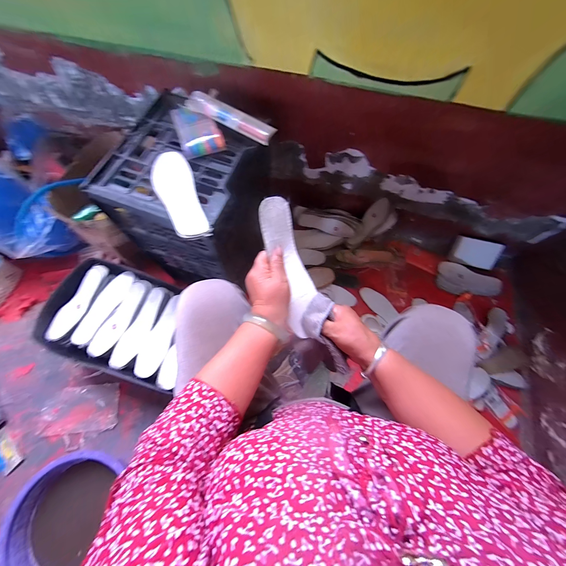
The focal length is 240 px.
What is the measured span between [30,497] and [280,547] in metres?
0.848

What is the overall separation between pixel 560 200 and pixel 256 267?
3.378 feet

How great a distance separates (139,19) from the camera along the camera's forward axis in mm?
674

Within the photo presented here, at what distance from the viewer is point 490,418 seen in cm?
75.9

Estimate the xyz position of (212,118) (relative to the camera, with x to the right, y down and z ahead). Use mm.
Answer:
(-155, -362, 521)

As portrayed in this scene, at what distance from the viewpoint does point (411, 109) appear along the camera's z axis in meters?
0.594

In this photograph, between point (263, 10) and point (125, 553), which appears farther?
point (263, 10)

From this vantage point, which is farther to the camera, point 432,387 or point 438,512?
point 432,387

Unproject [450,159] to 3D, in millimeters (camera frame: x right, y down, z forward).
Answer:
(491, -361, 696)

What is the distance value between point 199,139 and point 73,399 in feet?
2.873

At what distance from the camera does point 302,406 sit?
37.4 cm

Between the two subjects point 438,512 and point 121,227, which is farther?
point 121,227

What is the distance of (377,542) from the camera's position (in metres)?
0.162

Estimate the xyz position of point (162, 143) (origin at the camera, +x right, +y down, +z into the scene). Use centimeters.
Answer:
(-26.9, -31.0, 52.9)

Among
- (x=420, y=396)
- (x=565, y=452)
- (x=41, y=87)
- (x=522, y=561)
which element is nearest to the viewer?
(x=522, y=561)

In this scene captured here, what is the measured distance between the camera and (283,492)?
200 mm

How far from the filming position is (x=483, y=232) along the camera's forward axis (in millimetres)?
901

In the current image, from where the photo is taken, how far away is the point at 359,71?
1.755 ft

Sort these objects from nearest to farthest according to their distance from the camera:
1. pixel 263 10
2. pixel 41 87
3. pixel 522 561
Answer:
pixel 522 561
pixel 263 10
pixel 41 87

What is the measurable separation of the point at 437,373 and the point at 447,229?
0.786 m

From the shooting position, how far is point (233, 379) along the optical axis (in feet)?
0.990

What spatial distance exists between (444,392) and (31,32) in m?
1.224

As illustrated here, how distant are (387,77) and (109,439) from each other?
1.221 m
